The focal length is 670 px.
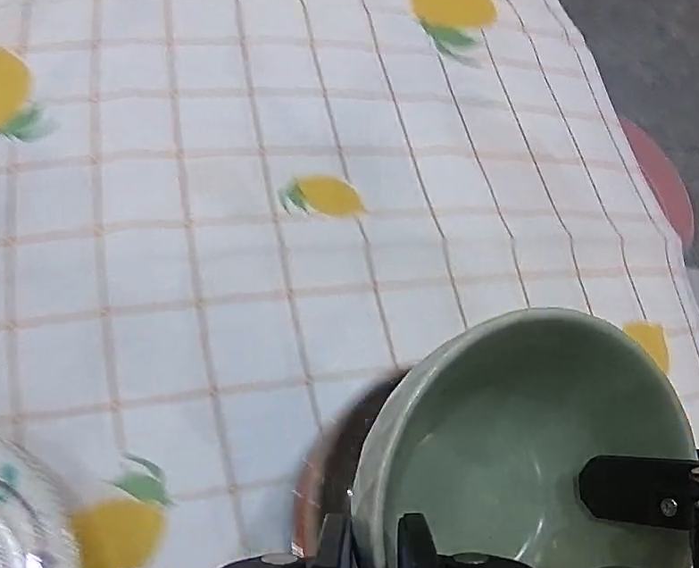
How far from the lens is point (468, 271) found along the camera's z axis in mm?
403

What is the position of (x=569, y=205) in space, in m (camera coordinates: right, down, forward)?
(0.156, -0.059, 0.459)

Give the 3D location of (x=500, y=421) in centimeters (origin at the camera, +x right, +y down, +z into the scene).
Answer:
(4.3, 3.9, 18.6)

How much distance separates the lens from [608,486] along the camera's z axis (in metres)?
0.17

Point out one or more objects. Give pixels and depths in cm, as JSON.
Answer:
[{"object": "lemon-print tablecloth", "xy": [237, 152], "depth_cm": 39.1}]

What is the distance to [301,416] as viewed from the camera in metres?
0.33

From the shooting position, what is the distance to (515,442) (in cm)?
18.7

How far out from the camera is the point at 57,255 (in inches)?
12.94

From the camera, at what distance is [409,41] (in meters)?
0.48

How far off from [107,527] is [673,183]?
79.5 cm

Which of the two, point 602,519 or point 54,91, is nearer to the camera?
point 602,519

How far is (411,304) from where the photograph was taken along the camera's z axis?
0.38 meters

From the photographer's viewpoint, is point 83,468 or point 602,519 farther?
point 83,468

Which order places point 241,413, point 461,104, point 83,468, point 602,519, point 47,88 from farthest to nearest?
point 461,104 → point 47,88 → point 241,413 → point 83,468 → point 602,519

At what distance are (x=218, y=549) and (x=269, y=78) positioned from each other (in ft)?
0.96

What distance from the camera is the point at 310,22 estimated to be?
0.46m

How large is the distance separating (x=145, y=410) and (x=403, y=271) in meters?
0.17

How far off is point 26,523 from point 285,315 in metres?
0.17
